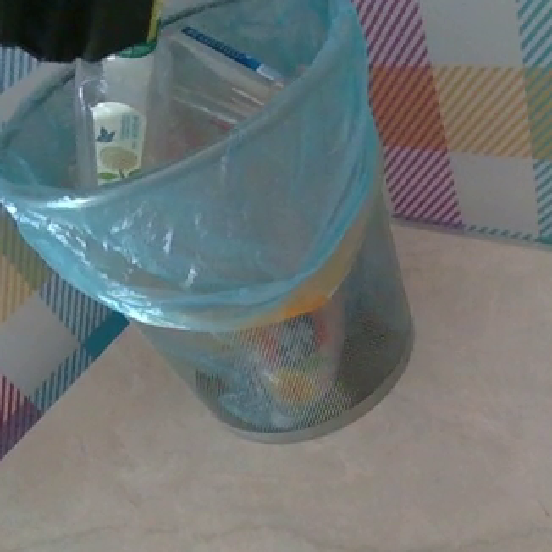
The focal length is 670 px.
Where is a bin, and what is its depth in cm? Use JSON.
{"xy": [246, 249], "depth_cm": 40.8}
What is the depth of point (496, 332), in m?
0.588
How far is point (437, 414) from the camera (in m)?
0.551
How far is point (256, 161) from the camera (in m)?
0.379
